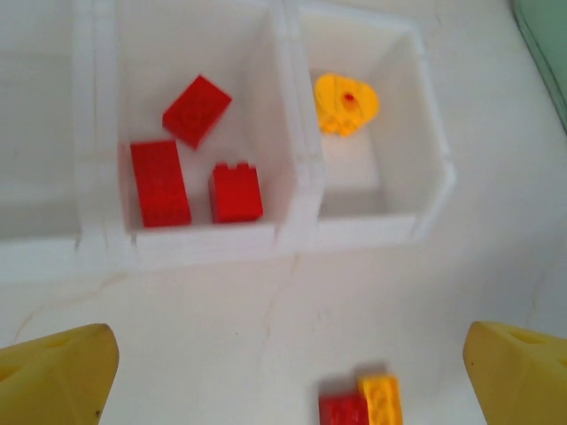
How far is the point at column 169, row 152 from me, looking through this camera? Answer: The camera is 25.0 cm from the point at column 169, row 152.
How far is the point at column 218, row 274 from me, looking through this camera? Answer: The camera is 26.4 cm from the point at column 218, row 274.
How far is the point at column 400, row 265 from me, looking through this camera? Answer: The camera is 31.9 cm from the point at column 400, row 265.
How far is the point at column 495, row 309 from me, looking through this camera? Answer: The camera is 34.2 cm from the point at column 495, row 309.
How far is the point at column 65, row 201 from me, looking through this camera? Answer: The camera is 23.9 cm from the point at column 65, row 201.
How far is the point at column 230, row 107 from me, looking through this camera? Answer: The camera is 29.8 cm from the point at column 230, row 107.
